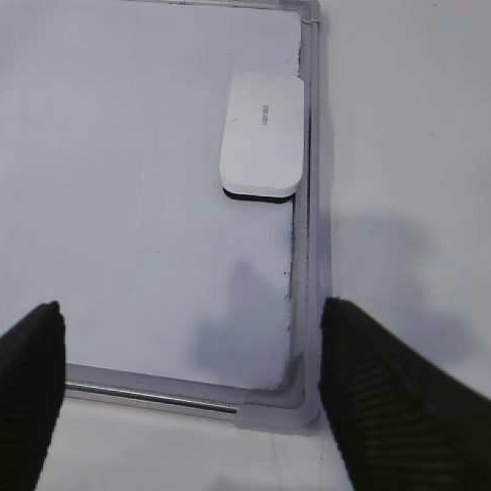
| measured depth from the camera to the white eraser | 37 cm. |
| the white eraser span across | 6 cm. |
